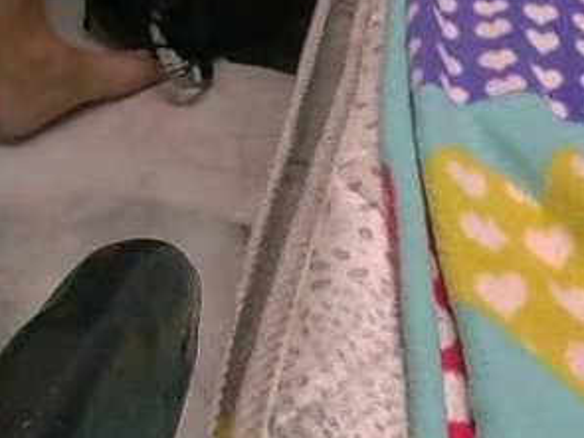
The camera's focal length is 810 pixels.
Question: Is the spot at pixel x=129, y=401 set back farther from the camera than the spot at pixel x=20, y=240?
A. No
B. Yes
Answer: A

Question: Which is the more distant of the spot at pixel x=88, y=403 and the spot at pixel x=412, y=264?
A. the spot at pixel x=88, y=403
B. the spot at pixel x=412, y=264
Answer: B

Question: Quick check: how far is the spot at pixel x=329, y=353 from the spot at pixel x=412, y=264, in inches? Round it.
Answer: 2 in

Question: Is the spot at pixel x=125, y=326 farther from the camera than the spot at pixel x=329, y=353?
A. No
B. Yes
Answer: A

Question: Compute the depth of the spot at pixel x=103, y=161 in camera coordinates.
A. 81 in
B. 38 in
Answer: B

Question: Judging from the image, how far is the spot at pixel x=103, y=161 from the spot at pixel x=129, y=401?
A. 24 in
B. 55 in
C. 36 in
Answer: C

